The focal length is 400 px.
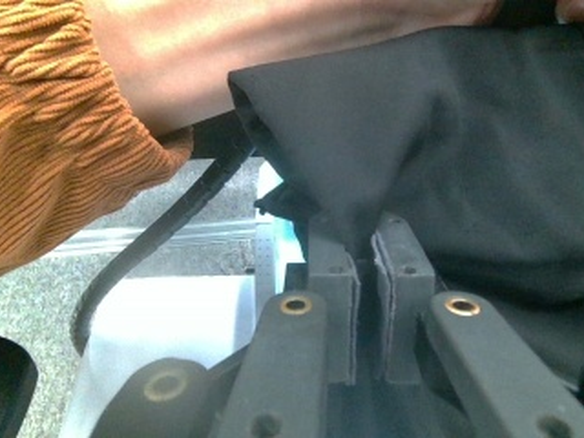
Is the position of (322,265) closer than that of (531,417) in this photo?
No

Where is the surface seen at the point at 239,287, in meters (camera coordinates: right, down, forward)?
(-0.039, 0.053, 0.308)

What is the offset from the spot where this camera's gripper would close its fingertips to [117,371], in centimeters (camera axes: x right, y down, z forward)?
(-12.8, 9.2, 15.2)

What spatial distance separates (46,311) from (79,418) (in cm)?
100.2

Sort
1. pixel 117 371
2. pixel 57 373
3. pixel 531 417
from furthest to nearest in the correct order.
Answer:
pixel 57 373 → pixel 117 371 → pixel 531 417

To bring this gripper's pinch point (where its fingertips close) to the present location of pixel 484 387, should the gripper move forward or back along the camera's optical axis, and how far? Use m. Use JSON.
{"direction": "back", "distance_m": 0.060}

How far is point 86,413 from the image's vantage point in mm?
246

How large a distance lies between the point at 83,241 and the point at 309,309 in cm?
135.1

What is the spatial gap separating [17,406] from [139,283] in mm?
109

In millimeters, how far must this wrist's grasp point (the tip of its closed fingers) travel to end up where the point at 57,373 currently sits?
1077

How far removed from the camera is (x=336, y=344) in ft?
0.26

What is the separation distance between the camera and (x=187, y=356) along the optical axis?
0.886ft

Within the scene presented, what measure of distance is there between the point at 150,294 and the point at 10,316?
40.38 inches

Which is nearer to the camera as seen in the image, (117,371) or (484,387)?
(484,387)

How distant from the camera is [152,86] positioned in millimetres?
146

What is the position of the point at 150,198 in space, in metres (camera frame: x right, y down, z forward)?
(-0.470, -0.071, 1.364)

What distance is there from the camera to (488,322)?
65 millimetres

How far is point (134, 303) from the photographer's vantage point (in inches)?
11.71

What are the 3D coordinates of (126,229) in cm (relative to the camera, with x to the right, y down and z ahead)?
(-51.6, 3.2, 128.4)

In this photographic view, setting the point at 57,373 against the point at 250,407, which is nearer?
the point at 250,407

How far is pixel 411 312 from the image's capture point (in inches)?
3.05

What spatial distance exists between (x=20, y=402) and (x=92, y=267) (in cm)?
106.5

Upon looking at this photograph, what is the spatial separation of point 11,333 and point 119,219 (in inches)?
16.44

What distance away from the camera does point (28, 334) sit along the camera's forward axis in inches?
41.11

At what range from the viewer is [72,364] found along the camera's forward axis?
97.4cm

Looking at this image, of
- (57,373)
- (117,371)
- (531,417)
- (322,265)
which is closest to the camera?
(531,417)
